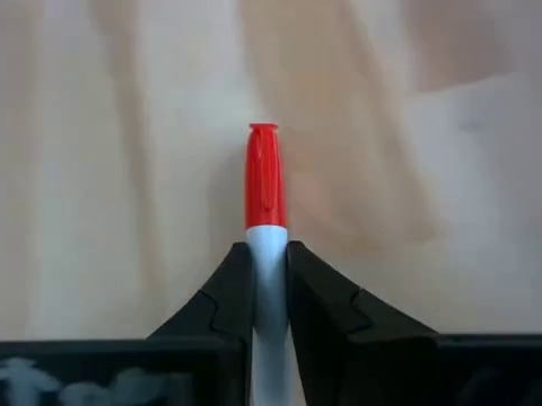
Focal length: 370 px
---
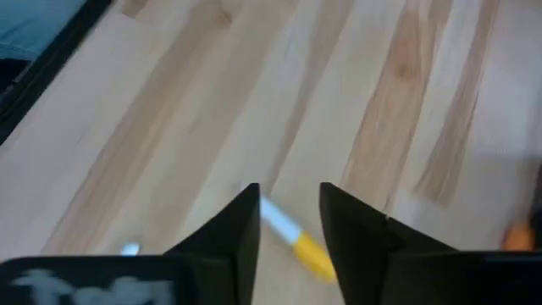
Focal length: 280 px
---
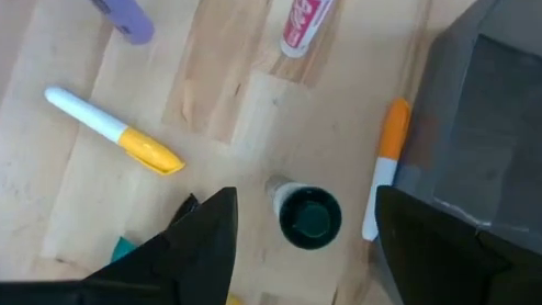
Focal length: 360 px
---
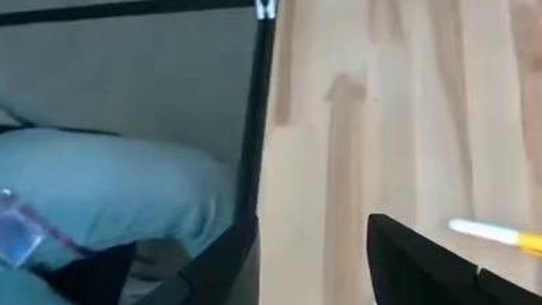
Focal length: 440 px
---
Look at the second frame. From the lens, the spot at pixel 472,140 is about 222 millimetres away.
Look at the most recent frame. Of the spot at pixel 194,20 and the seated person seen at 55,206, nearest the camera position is the seated person seen at 55,206.
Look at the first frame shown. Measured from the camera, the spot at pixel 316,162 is 118 millimetres away.
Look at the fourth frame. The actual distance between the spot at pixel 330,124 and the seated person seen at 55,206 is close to 454 millimetres.
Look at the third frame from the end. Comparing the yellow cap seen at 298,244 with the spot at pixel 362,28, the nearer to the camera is the yellow cap seen at 298,244.
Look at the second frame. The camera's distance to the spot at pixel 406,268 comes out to 57 millimetres.
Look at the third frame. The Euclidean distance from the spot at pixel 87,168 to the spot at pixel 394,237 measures 181 millimetres.
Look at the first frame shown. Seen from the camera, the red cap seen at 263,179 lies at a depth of 103 millimetres.
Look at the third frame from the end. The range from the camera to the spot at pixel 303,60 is 228 millimetres.
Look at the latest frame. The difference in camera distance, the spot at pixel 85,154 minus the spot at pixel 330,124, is 260 millimetres.
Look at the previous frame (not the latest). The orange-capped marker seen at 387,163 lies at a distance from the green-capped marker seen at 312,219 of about 129 millimetres.
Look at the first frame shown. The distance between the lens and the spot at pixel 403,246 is 106 millimetres.
